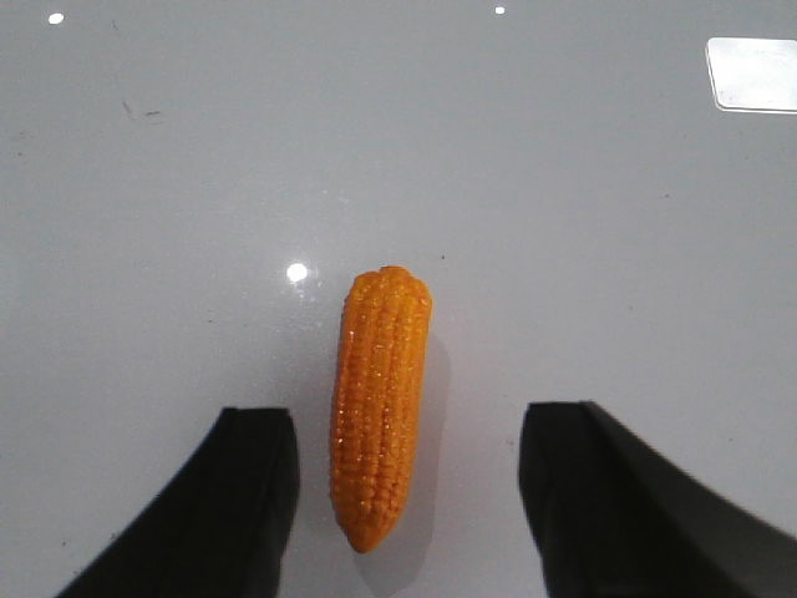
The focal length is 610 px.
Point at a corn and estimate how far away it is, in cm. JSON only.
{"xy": [389, 304], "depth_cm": 30.4}
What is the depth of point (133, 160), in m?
0.415
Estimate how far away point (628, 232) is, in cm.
36.9
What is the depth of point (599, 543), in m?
0.083
